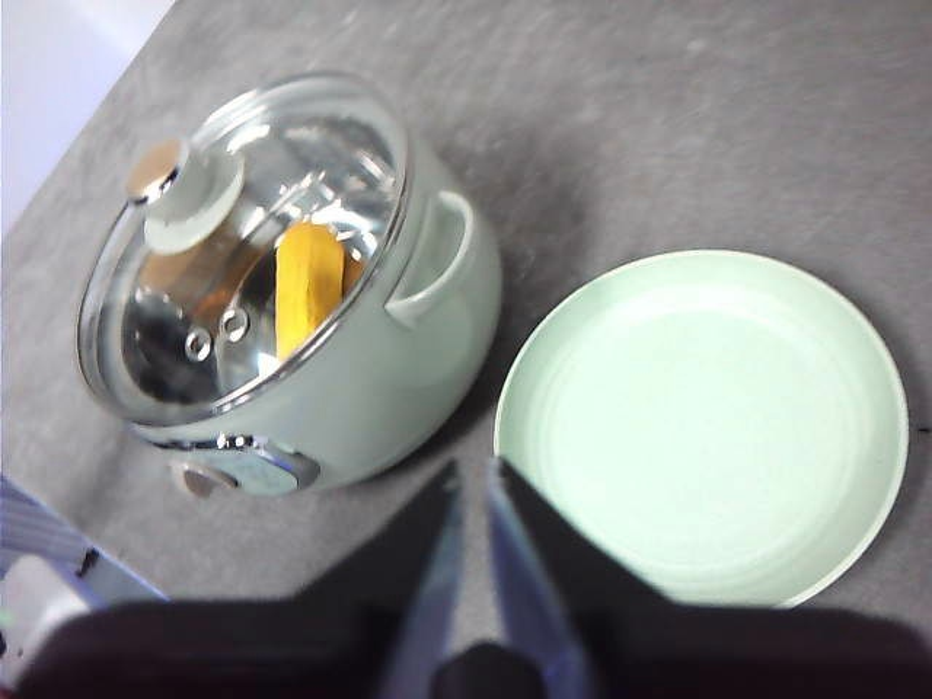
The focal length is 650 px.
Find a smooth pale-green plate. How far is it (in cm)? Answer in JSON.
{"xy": [704, 407], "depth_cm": 35.3}
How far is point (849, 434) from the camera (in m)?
0.313
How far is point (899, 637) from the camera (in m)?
0.057
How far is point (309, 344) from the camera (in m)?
0.313
